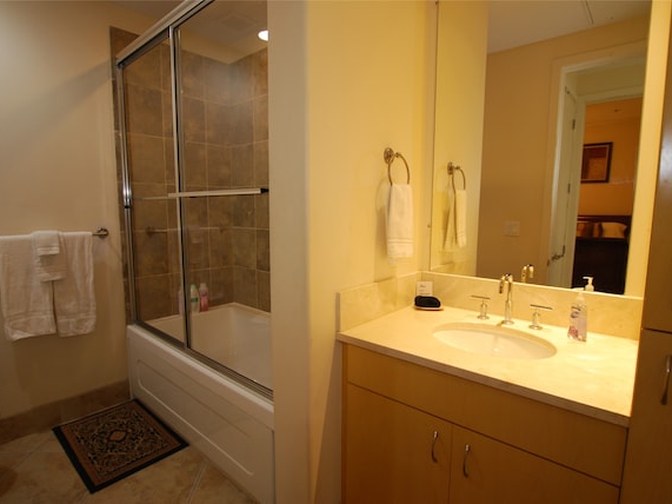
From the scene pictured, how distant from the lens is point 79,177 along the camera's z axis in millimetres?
2125

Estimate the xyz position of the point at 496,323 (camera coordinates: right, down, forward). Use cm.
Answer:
(65, 29, 147)

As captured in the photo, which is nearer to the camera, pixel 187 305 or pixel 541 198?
pixel 541 198

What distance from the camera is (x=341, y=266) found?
1.31m

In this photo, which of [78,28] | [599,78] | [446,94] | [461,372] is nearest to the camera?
[461,372]

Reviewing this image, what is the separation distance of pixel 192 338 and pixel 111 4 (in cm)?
206

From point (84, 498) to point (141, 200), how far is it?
5.38 ft

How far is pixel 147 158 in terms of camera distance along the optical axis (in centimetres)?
237

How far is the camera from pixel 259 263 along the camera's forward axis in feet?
8.43

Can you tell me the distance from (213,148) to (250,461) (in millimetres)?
2040

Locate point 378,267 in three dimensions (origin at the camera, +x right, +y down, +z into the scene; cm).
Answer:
(17, 7, 149)

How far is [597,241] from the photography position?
4.38 feet

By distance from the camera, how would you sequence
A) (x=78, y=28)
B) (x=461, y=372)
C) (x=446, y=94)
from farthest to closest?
1. (x=78, y=28)
2. (x=446, y=94)
3. (x=461, y=372)

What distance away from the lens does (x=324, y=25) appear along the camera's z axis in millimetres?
1142

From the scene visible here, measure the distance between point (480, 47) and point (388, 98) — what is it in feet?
1.77

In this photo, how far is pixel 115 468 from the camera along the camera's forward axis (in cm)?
177

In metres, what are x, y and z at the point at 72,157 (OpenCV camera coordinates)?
(-1.55, -0.56, 2.09)

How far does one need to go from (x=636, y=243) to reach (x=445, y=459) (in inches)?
38.6

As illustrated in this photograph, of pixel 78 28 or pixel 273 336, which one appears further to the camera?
pixel 78 28

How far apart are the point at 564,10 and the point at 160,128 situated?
7.43ft

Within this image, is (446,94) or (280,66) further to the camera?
(446,94)

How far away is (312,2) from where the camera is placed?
110cm

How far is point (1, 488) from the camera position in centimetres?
164
